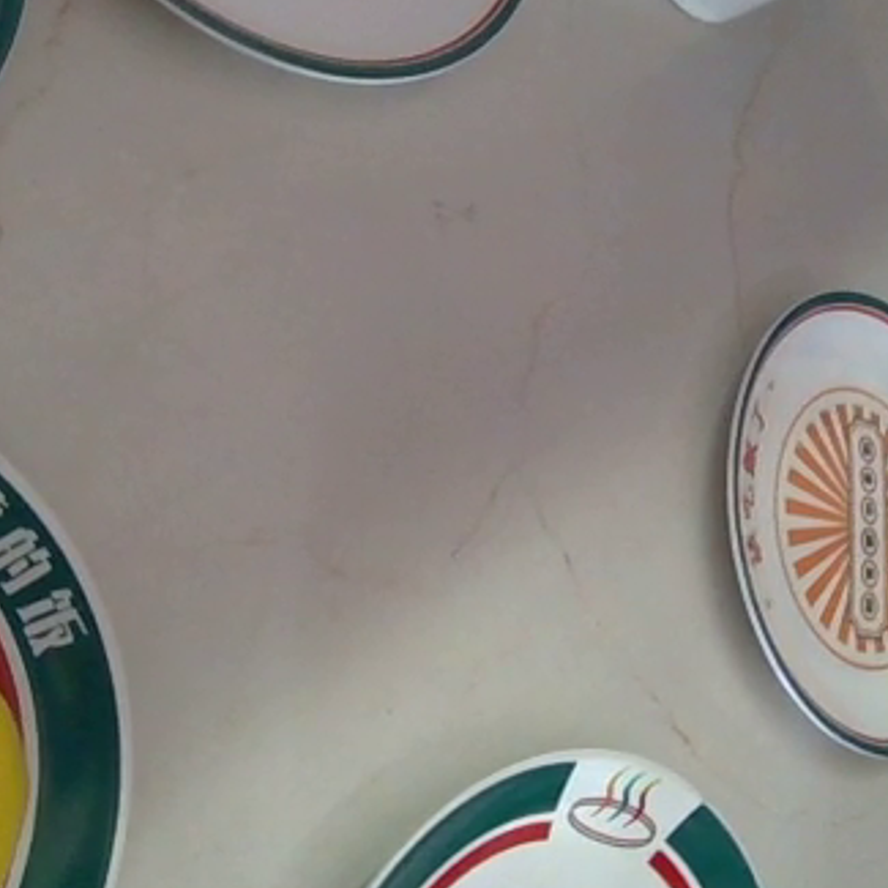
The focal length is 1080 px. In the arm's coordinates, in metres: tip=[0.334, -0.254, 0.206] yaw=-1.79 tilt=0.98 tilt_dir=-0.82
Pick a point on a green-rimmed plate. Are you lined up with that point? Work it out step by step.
Green-rimmed plate: at (580, 872)
Going straight down, the gripper lands at: (9, 705)
Offset right in the picture ≈ 0.161 m
Offset up in the picture ≈ -0.050 m
Picture right, in the arm's axes = (cos(yaw), sin(yaw)) = (cos(-1.79), sin(-1.79)) = (-0.217, -0.976)
Picture up, in the arm's axes = (-sin(yaw), cos(yaw)) = (0.976, -0.217)
Move = offset right · picture right + offset up · picture up = 0.161 · (-0.217, -0.976) + (-0.050) · (0.976, -0.217) = (-0.084, -0.146) m
Goal = tip + move = (0.334, -0.254) + (-0.084, -0.146) = (0.250, -0.400) m
Length of the move = √((-0.084)² + (-0.146)²) = 0.168 m
Lined up (within 0.02 m)? 0.168 ≥ 0.02, so no
